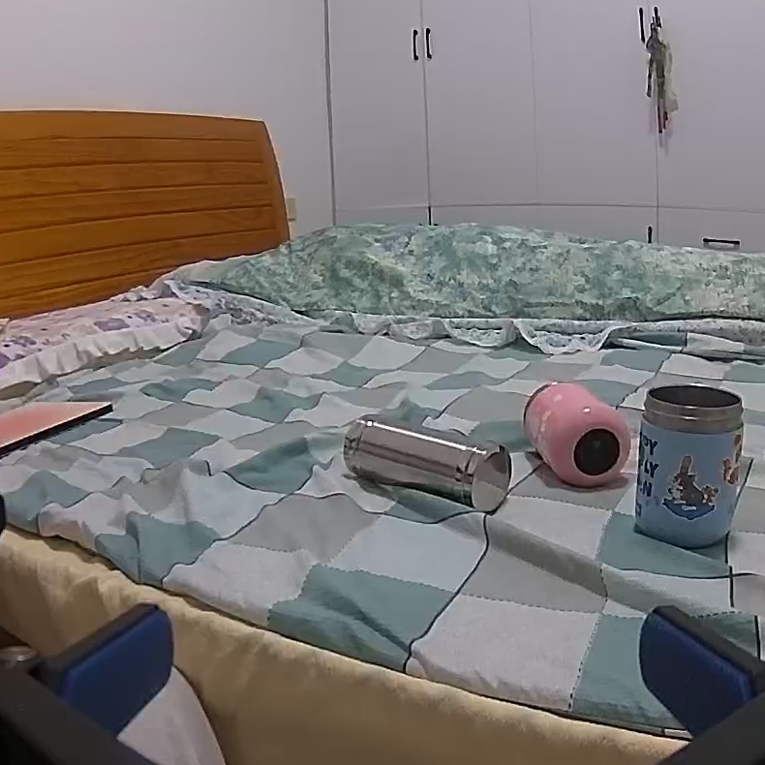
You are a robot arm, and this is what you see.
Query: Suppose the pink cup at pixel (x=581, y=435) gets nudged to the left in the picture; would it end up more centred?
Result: yes
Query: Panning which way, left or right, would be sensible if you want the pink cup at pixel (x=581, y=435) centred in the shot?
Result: right
